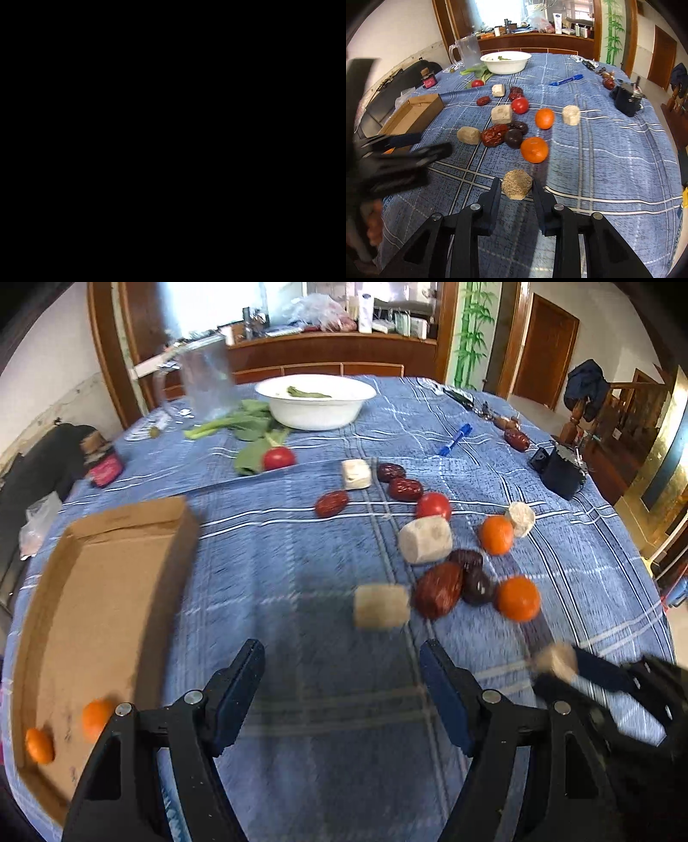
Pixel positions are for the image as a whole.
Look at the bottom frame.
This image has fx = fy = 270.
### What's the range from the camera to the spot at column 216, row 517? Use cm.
About 21.8 cm.

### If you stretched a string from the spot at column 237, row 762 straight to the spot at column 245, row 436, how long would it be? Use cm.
About 34.3 cm.

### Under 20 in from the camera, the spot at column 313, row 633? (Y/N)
Y.

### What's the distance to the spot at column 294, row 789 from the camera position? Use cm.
About 10.7 cm.

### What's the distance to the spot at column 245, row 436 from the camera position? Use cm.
About 29.4 cm.

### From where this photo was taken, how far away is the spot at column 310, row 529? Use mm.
About 208 mm.

